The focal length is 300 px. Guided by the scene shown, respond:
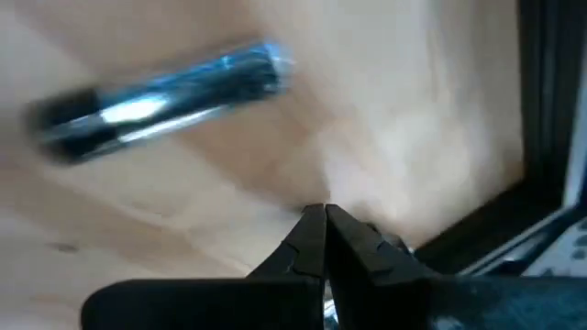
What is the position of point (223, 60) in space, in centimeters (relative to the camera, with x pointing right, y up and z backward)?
(-1.6, 2.2, -6.2)

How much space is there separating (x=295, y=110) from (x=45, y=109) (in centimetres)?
5.6

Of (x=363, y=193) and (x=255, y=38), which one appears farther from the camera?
(x=363, y=193)

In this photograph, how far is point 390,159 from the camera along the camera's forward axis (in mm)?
104

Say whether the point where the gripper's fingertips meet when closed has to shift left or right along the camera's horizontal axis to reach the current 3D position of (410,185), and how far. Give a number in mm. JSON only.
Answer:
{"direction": "right", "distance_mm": 33}

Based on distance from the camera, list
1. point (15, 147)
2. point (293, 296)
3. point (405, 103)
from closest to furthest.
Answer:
point (293, 296), point (15, 147), point (405, 103)

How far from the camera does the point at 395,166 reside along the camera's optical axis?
0.351 feet

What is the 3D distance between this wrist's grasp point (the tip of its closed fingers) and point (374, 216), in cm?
2.4

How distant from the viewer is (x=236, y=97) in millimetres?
64

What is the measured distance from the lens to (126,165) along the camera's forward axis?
75 millimetres

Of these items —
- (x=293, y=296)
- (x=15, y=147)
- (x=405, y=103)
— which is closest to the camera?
(x=293, y=296)

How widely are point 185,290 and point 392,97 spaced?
2.98 inches

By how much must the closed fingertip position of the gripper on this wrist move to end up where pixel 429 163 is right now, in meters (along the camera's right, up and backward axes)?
(0.039, 0.019, -0.003)

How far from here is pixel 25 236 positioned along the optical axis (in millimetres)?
78

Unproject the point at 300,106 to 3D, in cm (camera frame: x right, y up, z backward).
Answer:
(0.0, 1.6, -8.0)

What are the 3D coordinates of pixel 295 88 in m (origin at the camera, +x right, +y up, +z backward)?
(-0.001, 0.020, -0.077)

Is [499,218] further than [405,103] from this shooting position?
Yes

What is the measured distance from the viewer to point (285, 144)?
86mm

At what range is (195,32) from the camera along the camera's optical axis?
6.2 centimetres

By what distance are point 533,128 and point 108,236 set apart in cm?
15.5

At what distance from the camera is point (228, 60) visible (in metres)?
0.061

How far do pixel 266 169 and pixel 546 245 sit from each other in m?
0.149

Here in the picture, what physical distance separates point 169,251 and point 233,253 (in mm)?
22

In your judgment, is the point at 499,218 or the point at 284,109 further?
the point at 499,218

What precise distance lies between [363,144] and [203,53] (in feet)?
0.180

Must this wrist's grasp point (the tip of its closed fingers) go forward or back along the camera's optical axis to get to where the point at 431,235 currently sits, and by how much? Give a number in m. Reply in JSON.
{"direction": "forward", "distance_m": 0.036}

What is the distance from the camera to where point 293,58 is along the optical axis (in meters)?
0.072
